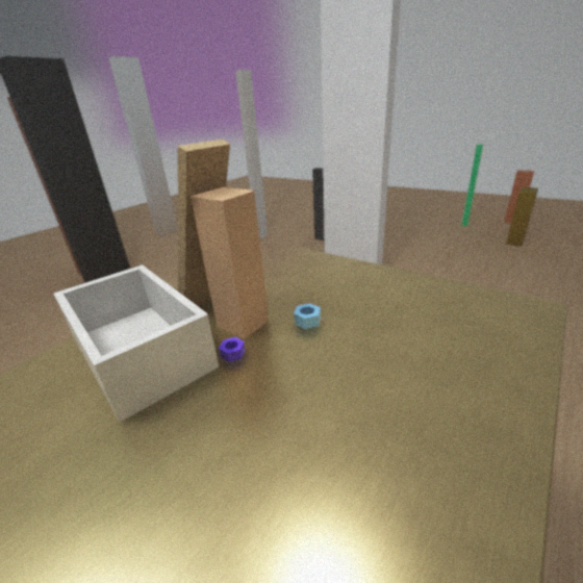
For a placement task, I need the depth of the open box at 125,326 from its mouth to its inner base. 6.4cm.
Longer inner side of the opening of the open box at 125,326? 17.2cm.
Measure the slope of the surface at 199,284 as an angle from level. 70 deg.
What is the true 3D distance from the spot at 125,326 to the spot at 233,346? 16.5cm.
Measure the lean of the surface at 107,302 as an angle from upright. 0 deg.
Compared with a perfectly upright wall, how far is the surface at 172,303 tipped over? 1 deg.
